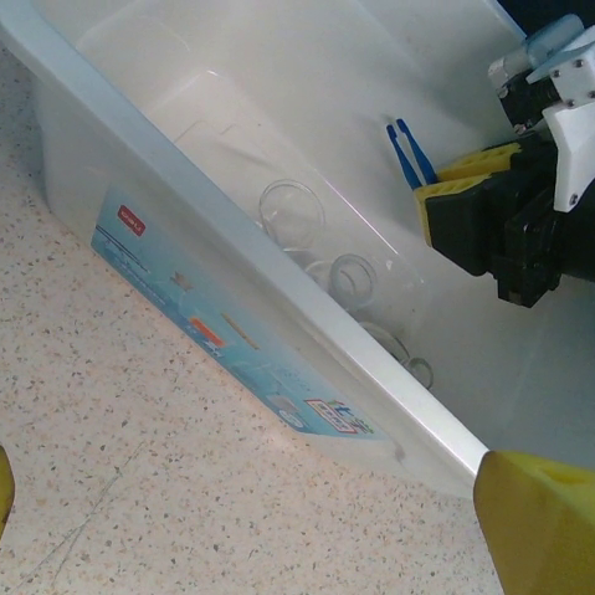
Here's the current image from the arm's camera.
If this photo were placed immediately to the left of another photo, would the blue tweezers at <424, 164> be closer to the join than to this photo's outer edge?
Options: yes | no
yes
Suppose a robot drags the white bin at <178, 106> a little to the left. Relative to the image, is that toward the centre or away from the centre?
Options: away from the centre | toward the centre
away from the centre
